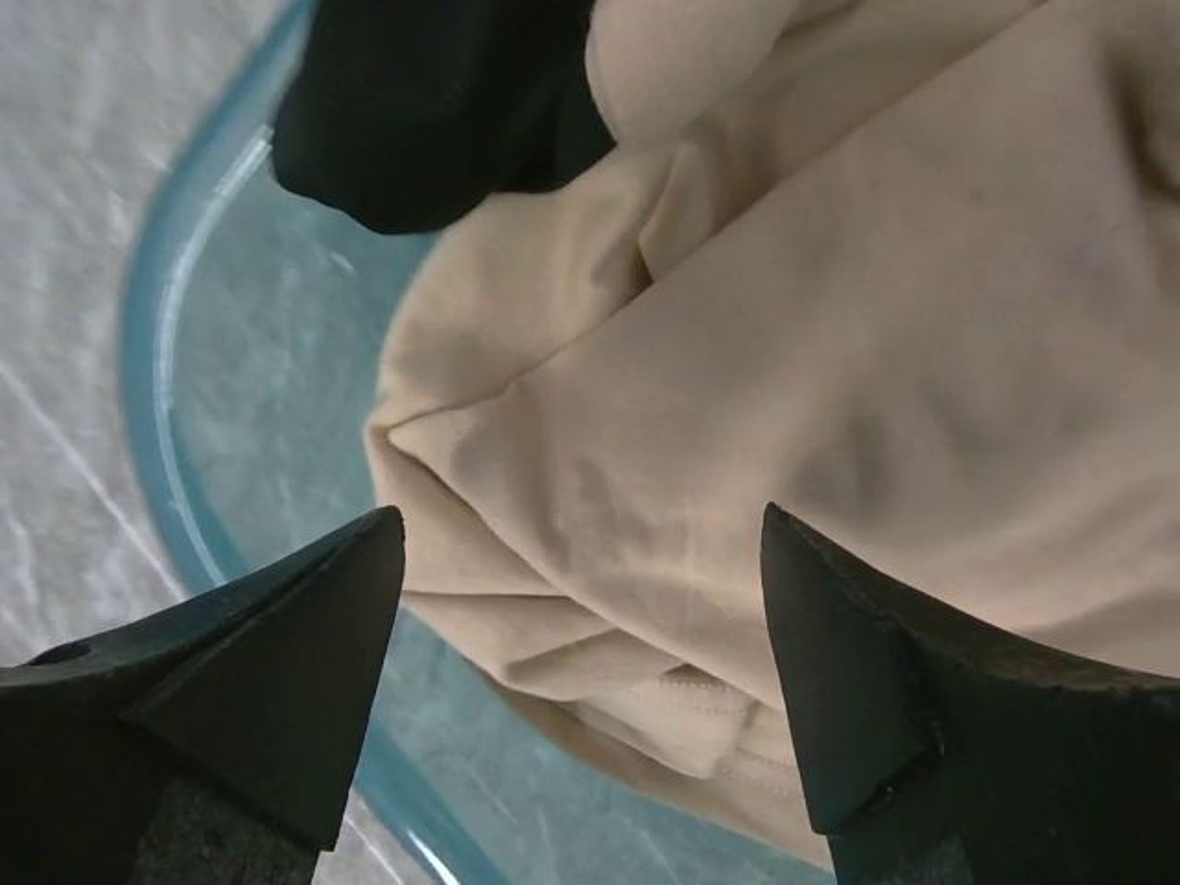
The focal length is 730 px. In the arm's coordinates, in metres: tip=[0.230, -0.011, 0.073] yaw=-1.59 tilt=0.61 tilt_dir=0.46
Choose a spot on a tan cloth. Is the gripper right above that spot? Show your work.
Tan cloth: at (871, 303)
Going straight down, the gripper lands at: (603, 498)
Offset right in the image: about 0.052 m
Offset up in the image: about 0.043 m
Image right, in the arm's axes = (cos(yaw), sin(yaw)) = (cos(-1.59), sin(-1.59)) = (-0.019, -1.000)
Image up, in the arm's axes = (-sin(yaw), cos(yaw)) = (1.000, -0.019)
Move = offset right * image right + offset up * image up = 0.052 * (-0.019, -1.000) + 0.043 * (1.000, -0.019) = (0.042, -0.053) m
Goal = tip + move = (0.230, -0.011) + (0.042, -0.053) = (0.272, -0.064) m
Length of the move = sqrt(0.042^2 + (-0.053)^2) = 0.068 m
Lined up (within 0.02 m)? 0.068 >= 0.02, so no
